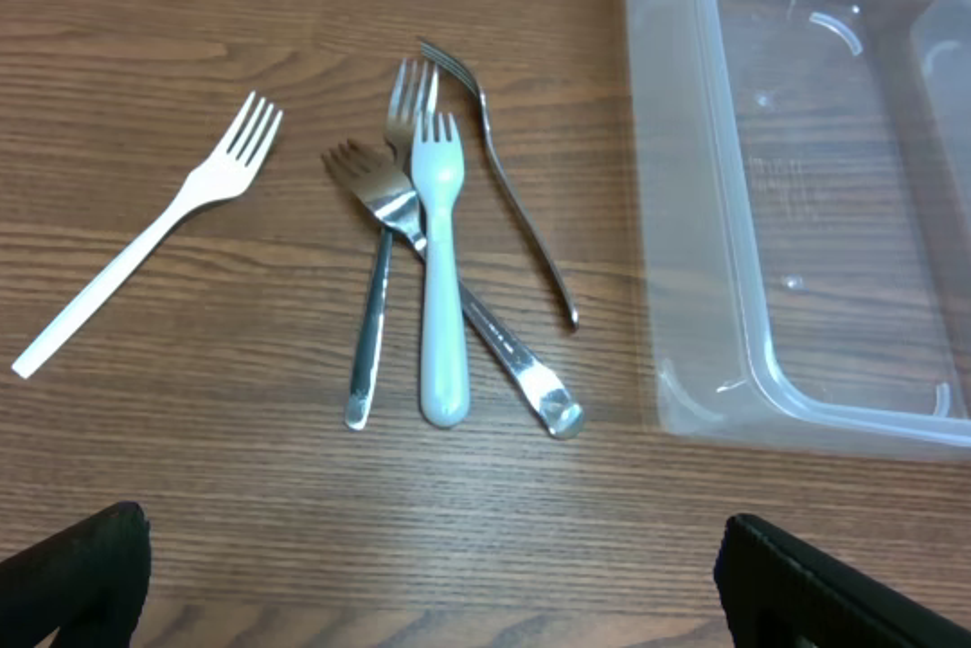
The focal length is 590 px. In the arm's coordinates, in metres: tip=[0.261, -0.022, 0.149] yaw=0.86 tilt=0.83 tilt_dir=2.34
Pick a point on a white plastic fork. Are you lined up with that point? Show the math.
White plastic fork: pixel (148, 234)
Going straight down, the gripper lands at: (394, 542)
Offset right in the picture ~ -0.122 m
Offset up in the picture ~ 0.137 m
Picture right, in the arm's axes = (cos(yaw), sin(yaw)) = (cos(0.86), sin(0.86)) = (0.652, 0.758)
Picture up, in the arm's axes = (-sin(yaw), cos(yaw)) = (-0.758, 0.652)
Move = offset right * picture right + offset up * picture up = -0.122 * (0.652, 0.758) + 0.137 * (-0.758, 0.652) = (-0.183, -0.003) m
Goal = tip + move = (0.261, -0.022) + (-0.183, -0.003) = (0.078, -0.025) m
Length of the move = sqrt((-0.183)**2 + (-0.003)**2) = 0.183 m
Lined up (within 0.02 m)? 0.183 >= 0.02, so no
